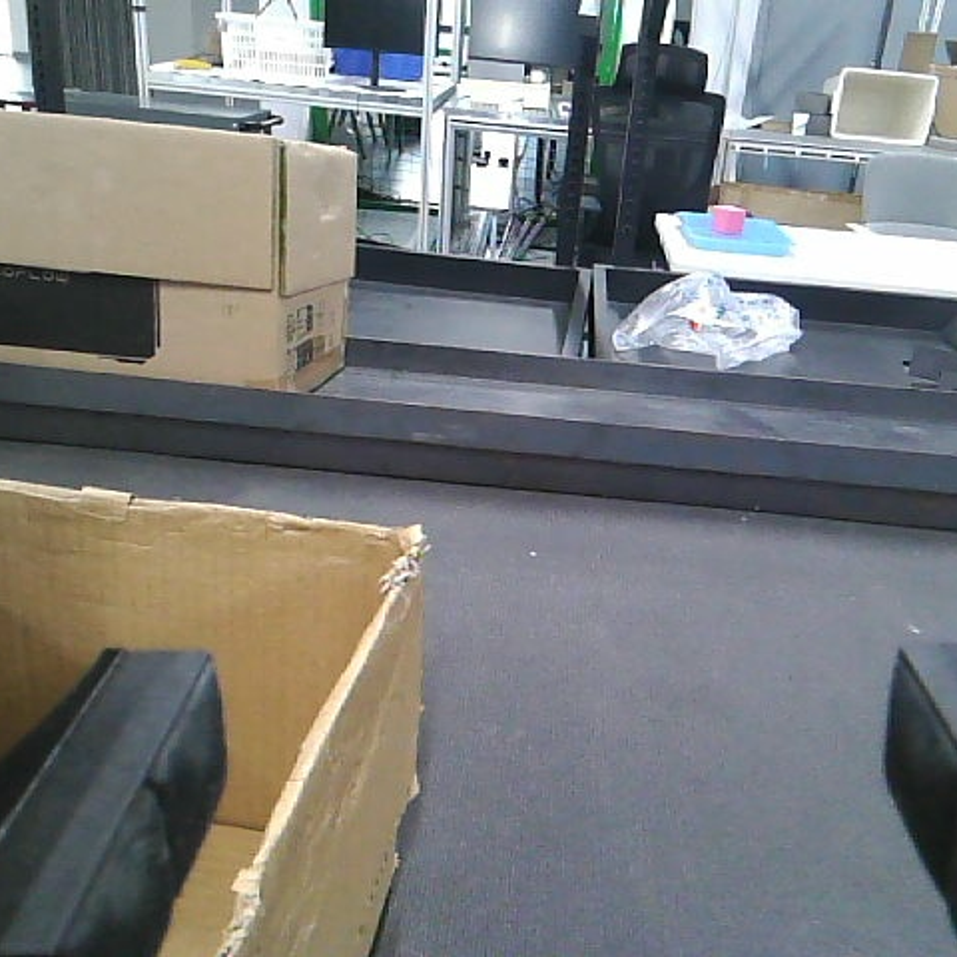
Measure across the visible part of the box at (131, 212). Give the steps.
True size ≈ 22.8 cm
Edges: (115, 372), (140, 124)
Size in pixels = √((140 - 115)² + (372 - 124)²) = 249 px
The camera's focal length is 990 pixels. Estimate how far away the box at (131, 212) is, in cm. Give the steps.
Distance from the camera = focal length × true size / size in pixels = 990 × 22.8 / 249 = 90.7 cm
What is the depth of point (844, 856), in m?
0.552
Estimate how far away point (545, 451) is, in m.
0.912
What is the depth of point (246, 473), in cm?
92.3
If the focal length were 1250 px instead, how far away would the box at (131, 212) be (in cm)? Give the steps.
Distance from the camera = focal length × true size / size in pixels = 1250 × 22.8 / 249 = 114.5 cm
